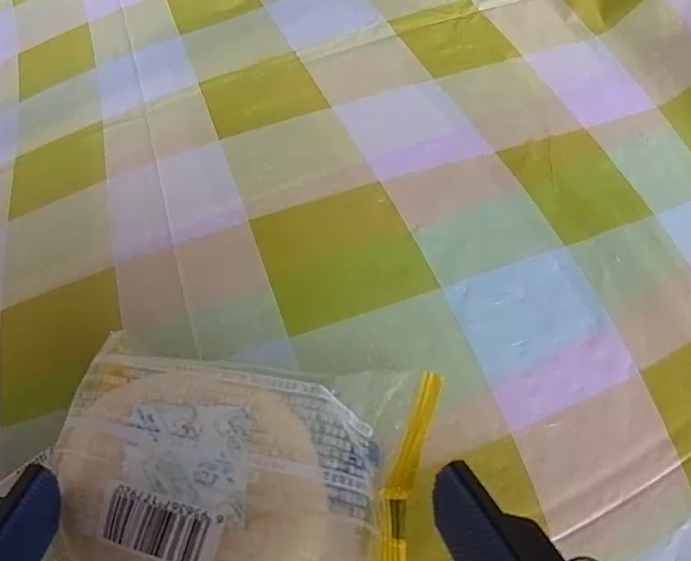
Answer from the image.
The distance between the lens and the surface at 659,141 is 21.6 cm.
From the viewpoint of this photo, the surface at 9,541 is 6.7 cm away.
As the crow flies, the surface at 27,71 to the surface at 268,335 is 26.6 cm.
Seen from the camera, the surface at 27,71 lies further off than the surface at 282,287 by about 9.2 cm.
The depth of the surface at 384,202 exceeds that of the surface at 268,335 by 3.2 cm.
